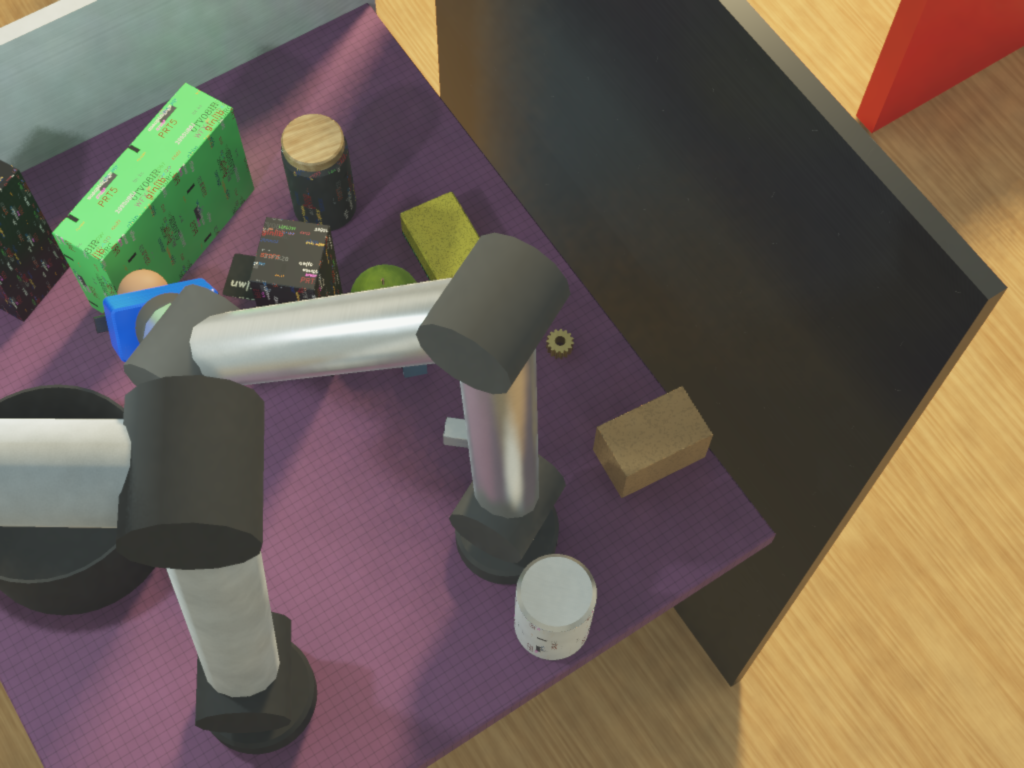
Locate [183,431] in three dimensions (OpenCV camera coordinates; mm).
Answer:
(-188, 27, 806)

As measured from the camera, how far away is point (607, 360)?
1514 mm

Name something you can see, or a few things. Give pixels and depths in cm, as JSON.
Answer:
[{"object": "jar", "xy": [318, 171], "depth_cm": 147.1}, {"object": "sponge", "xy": [439, 235], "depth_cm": 153.2}]

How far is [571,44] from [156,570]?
70.4 cm

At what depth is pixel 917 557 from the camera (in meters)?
2.346

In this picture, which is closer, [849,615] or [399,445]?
[399,445]

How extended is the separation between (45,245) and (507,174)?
66.8cm

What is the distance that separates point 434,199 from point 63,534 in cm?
52.7

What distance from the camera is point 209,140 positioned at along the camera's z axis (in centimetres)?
145.2

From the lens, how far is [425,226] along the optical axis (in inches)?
60.49

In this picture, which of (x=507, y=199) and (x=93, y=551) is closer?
(x=93, y=551)

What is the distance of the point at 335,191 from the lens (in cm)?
150.8

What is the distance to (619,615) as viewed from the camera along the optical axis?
1.394 m

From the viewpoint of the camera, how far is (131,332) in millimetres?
1261

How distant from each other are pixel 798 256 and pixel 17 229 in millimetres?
778

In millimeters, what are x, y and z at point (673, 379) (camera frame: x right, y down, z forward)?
(203, -6, 1770)

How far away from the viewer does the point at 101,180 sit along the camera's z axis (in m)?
1.420

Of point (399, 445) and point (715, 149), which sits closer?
point (715, 149)
